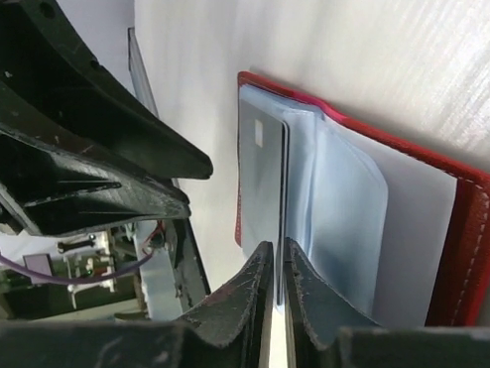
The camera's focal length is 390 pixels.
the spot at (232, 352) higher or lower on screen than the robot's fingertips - lower
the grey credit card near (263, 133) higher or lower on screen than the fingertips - higher
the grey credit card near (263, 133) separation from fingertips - 4.9 centimeters
